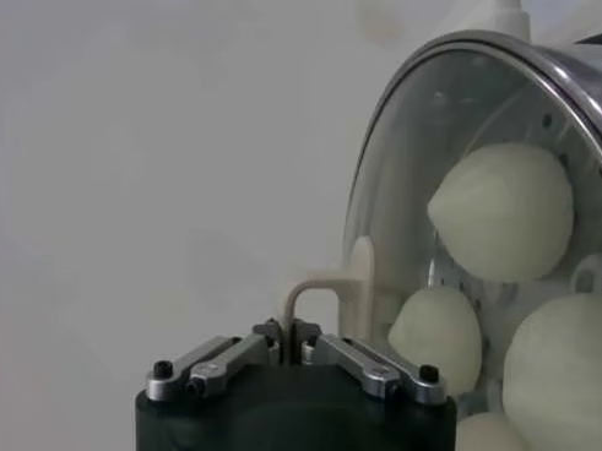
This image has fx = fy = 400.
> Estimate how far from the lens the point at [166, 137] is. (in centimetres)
44.5 centimetres, roughly.
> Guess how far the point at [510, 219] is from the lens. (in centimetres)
About 19.9 centimetres from the camera.
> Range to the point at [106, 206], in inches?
It's about 17.3 inches away.
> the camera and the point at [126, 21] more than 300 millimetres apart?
yes
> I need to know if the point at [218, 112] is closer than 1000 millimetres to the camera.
yes
